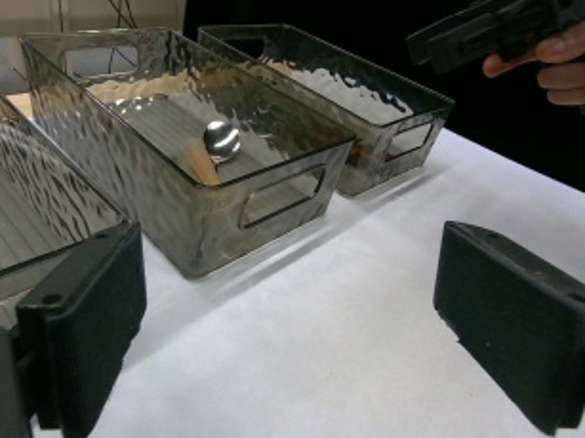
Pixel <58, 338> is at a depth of 6.3 cm.
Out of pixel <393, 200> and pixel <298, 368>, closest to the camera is pixel <298, 368>.
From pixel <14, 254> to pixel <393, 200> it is 32.1 cm.
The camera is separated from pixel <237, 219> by 26.2 cm.
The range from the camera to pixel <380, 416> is 22.8 cm.
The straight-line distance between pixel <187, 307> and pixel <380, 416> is 12.6 cm.
